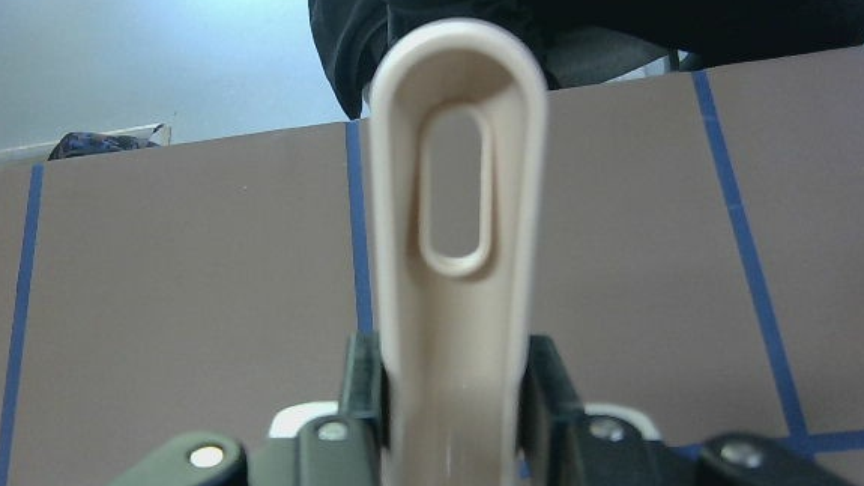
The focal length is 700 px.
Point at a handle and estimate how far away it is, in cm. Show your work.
Position in the image: (453, 310)
Endpoints: (377, 300), (528, 300)
Span in the image = 528 − 377 = 151 px
Actual span ≈ 3.0 cm
Depth = focal length × actual span / span in the image = 700 × 3.0 / 151 = 13.9 cm
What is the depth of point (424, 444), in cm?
15.3
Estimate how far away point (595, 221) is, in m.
0.429
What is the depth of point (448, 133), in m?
0.458
